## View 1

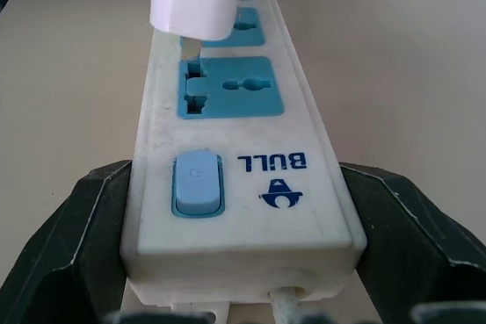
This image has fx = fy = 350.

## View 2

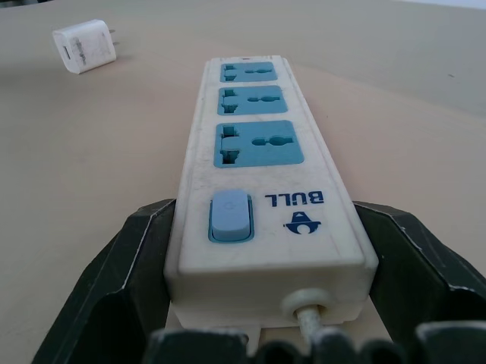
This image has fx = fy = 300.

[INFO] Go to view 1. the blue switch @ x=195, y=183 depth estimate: 8cm
